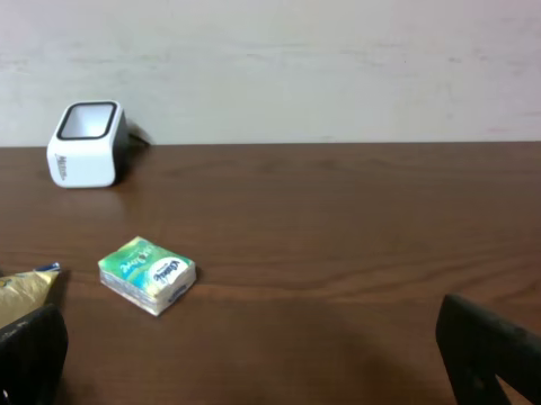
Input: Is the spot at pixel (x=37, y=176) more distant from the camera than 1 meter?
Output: no
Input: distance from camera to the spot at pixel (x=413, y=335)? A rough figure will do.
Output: 0.29 meters
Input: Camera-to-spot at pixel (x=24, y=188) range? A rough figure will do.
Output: 0.48 meters
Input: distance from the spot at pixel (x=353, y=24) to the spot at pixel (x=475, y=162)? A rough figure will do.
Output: 0.26 meters
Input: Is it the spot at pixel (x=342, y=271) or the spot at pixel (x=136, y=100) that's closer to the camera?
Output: the spot at pixel (x=342, y=271)
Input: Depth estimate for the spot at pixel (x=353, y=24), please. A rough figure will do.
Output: 0.52 meters
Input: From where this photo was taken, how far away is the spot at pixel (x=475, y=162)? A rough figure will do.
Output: 0.55 meters
